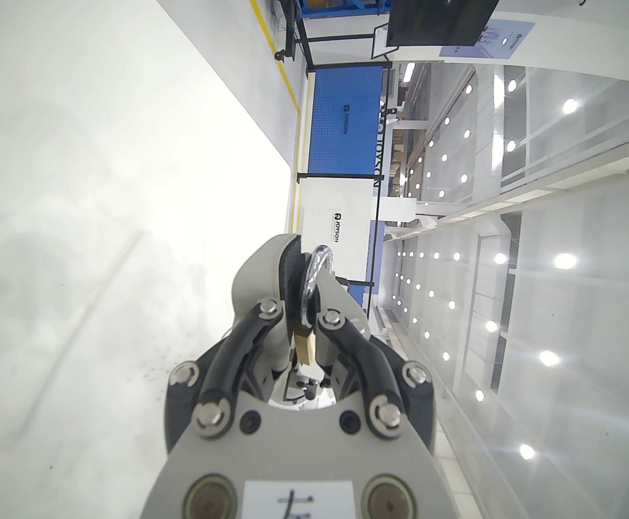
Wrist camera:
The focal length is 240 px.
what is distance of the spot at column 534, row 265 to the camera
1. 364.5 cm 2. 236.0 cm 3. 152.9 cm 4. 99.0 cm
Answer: 1
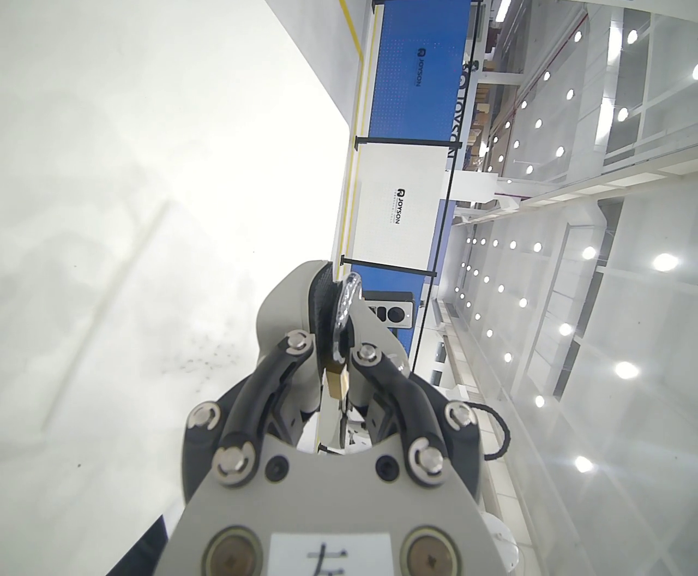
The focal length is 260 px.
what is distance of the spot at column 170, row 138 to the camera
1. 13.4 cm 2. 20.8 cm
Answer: 2
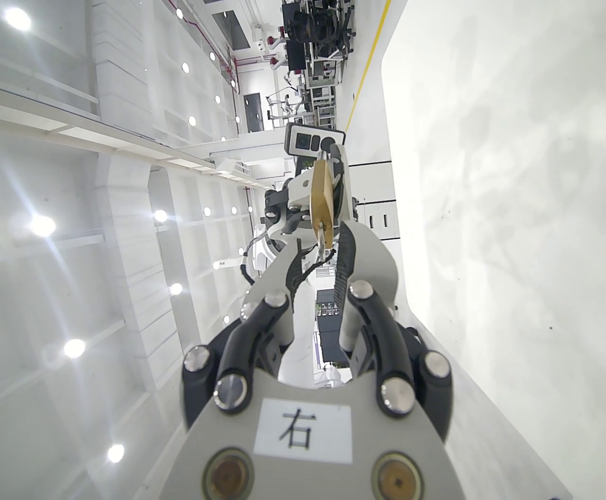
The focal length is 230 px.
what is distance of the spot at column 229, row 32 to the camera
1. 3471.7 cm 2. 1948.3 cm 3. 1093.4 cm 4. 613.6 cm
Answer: 4
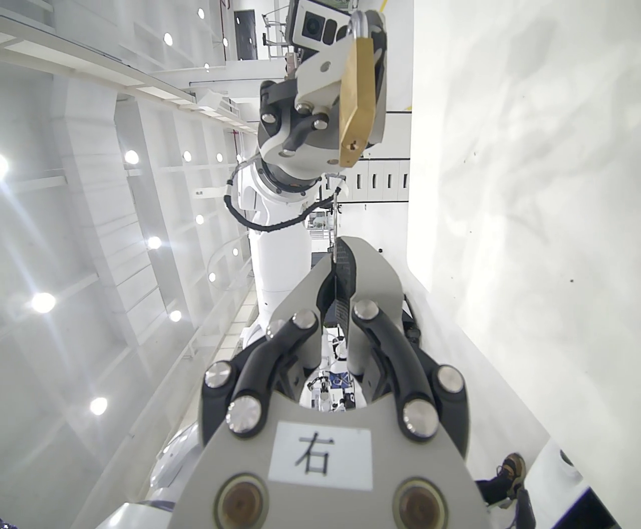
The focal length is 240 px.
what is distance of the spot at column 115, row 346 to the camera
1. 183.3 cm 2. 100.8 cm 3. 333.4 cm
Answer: 3
